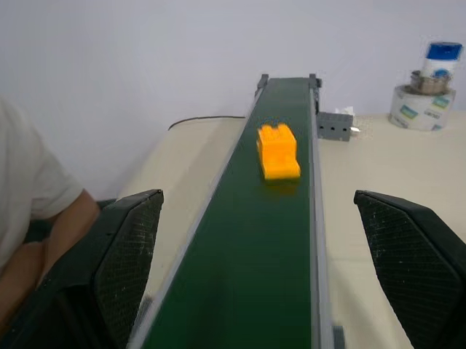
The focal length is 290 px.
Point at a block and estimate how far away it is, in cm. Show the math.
Pixel: (277, 150)
Opposite edges: (259, 154), (296, 149)
Apparent size = √((296 − 259)² + (154 − 149)²) = 37 px
True size ≈ 3.2 cm
Distance from the camera = focal length × true size / apparent size = 290 × 3.2 / 37 = 25.1 cm
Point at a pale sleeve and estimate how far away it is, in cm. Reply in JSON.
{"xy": [33, 197], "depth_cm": 54.8}
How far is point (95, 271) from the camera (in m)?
0.057
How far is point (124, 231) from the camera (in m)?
0.071
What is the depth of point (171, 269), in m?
0.165
